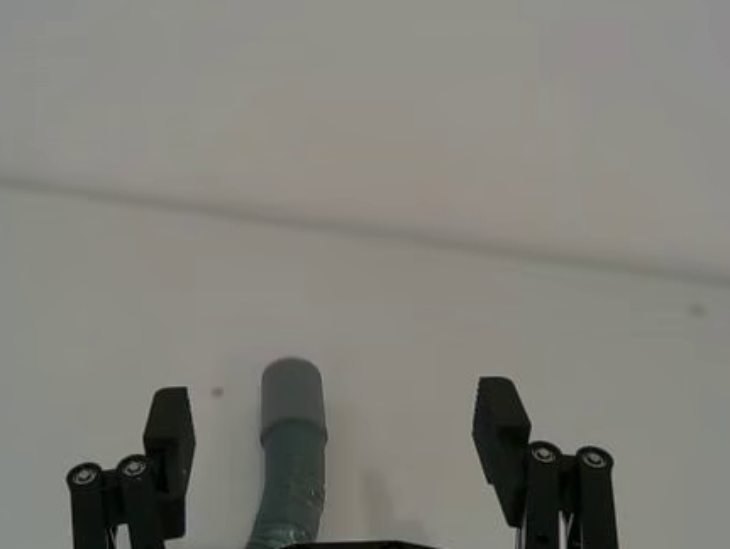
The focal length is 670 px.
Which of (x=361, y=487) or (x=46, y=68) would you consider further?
(x=46, y=68)

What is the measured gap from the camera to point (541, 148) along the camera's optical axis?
38.3 cm

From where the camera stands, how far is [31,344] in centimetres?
31.7

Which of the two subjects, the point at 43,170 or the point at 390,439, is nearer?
the point at 390,439

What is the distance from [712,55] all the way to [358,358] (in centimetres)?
22.5

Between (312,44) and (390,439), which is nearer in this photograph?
(390,439)

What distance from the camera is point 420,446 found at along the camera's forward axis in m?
0.292

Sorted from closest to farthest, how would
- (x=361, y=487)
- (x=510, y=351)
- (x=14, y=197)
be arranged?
(x=361, y=487)
(x=510, y=351)
(x=14, y=197)

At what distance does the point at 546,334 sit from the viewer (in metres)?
0.356

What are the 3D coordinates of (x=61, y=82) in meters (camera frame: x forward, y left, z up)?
(0.411, 0.191, 0.121)

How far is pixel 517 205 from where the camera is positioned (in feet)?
1.324

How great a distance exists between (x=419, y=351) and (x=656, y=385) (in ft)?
0.379

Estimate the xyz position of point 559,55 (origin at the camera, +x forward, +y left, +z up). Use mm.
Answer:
(353, -98, 110)

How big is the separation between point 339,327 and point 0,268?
0.197m

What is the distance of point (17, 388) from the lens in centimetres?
29.3

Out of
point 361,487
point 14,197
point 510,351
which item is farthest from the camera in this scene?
point 14,197

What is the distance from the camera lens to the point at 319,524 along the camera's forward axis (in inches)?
9.26

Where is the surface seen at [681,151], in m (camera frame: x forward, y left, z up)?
(0.371, -0.167, 0.064)

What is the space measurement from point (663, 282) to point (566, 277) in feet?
0.183

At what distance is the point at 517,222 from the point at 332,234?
0.364ft

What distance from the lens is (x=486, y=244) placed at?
0.419m

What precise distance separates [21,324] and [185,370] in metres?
0.094

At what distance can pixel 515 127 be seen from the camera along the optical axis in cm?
37.8
